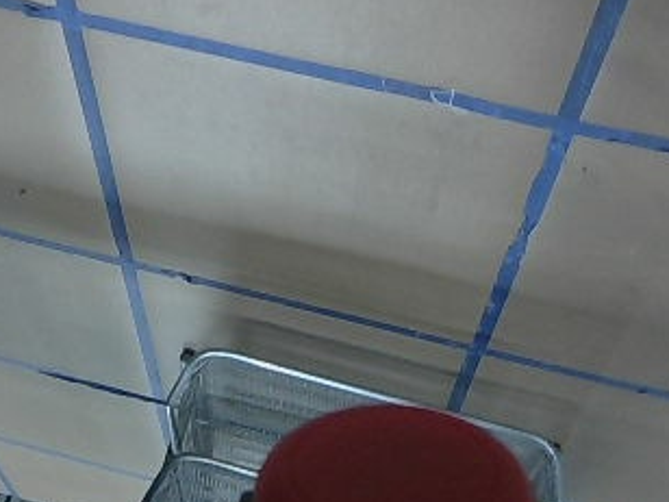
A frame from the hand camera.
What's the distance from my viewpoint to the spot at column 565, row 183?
19.2 in.
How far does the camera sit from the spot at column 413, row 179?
20.3 in.
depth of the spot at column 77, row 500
49.1 in.
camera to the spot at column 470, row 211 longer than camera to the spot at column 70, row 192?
No.
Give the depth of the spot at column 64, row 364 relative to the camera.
34.0 in.
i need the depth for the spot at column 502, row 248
21.6 in.
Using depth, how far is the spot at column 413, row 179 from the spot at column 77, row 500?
34.8 in.
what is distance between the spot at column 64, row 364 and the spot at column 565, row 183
20.7 in.
